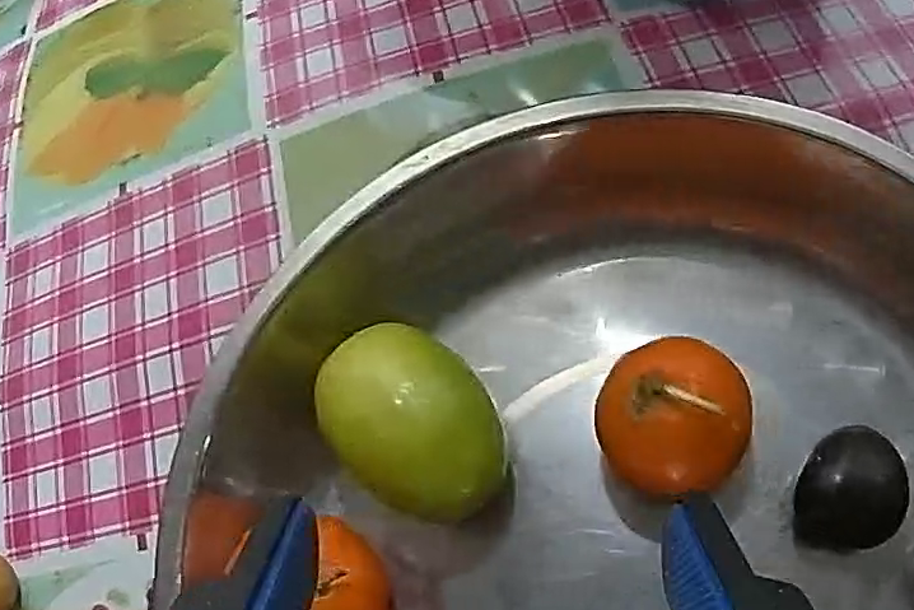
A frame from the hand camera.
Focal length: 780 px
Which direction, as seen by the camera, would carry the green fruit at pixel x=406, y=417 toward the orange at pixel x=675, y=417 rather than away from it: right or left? right
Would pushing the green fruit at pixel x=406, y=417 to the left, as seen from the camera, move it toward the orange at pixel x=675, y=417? no
